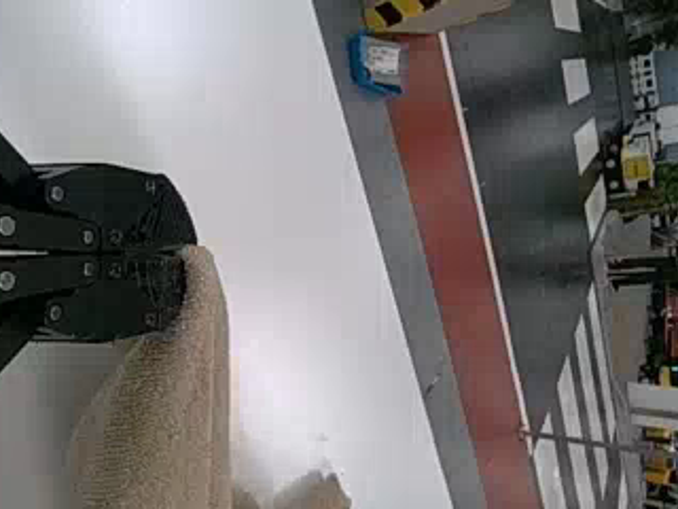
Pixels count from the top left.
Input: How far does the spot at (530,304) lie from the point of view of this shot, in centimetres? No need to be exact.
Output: I'd say 380 cm.
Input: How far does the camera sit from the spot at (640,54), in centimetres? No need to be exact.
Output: Somewhere near 1192 cm.
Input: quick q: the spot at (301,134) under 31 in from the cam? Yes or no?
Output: Yes
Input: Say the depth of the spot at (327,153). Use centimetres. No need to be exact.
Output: The depth is 53 cm.
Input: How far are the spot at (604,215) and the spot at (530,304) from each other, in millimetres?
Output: I get 4510 mm.
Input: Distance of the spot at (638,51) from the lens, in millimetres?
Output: The depth is 11935 mm.
